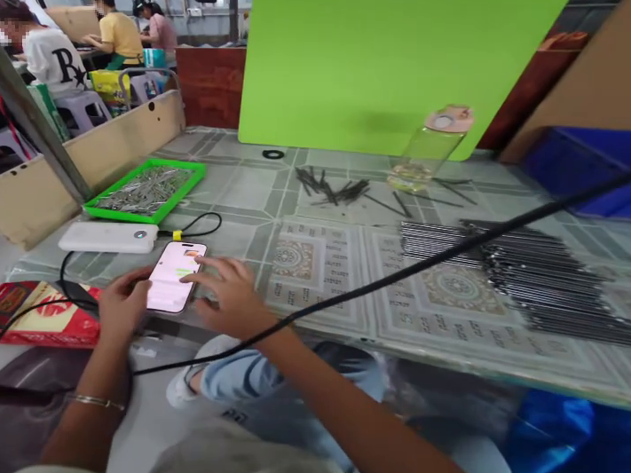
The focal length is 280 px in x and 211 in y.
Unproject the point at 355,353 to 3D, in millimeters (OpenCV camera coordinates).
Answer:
(67, 309, 660)

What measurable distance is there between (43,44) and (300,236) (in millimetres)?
2282

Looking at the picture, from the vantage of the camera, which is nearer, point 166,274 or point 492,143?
point 166,274

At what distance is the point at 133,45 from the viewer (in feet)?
6.117

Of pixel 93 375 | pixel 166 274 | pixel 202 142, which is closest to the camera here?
pixel 93 375

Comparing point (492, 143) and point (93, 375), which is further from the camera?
point (492, 143)

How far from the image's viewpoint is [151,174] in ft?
1.768

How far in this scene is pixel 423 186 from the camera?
0.725 metres

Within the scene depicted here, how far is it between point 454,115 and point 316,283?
0.447 metres

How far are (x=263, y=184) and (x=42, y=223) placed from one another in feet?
1.480

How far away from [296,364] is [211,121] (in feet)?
2.828

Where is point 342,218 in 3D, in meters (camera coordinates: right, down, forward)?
(0.047, -0.048, 0.580)

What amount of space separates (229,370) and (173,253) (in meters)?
0.431

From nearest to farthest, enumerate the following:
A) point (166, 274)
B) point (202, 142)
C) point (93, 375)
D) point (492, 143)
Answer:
point (93, 375) → point (166, 274) → point (202, 142) → point (492, 143)

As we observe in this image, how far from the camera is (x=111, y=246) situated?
1.258 feet

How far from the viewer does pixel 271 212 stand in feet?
1.791

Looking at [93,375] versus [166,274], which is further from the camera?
[166,274]

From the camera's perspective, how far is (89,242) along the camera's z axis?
1.215ft

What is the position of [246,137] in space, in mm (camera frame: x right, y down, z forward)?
(-193, -384, 756)

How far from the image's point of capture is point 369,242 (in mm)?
542

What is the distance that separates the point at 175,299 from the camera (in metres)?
0.356

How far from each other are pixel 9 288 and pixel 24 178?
1.007m

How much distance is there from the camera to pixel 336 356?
0.634 metres
